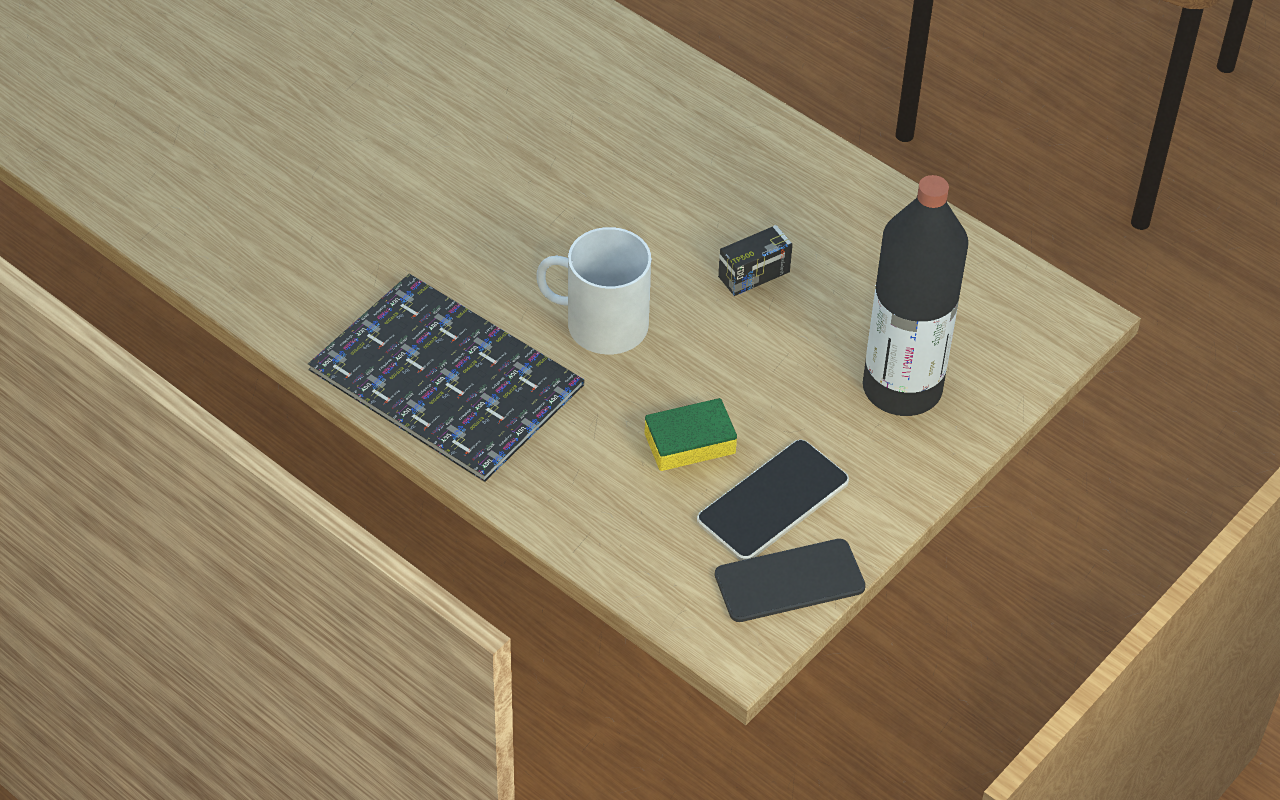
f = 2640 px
distance from camera to the mug at (604, 289) = 9.2 feet
the bottle at (915, 303) distance from viewpoint = 8.9 feet
the surface at (728, 533) to the surface at (405, 654) depth separation = 1.9 feet
the phone at (789, 580) distance to camera = 8.9 feet
3D dist the bottle at (915, 303) to the mug at (604, 289) = 1.1 feet
the surface at (357, 447) observed depth = 11.8 feet
the surface at (399, 380) depth estimate = 9.4 feet
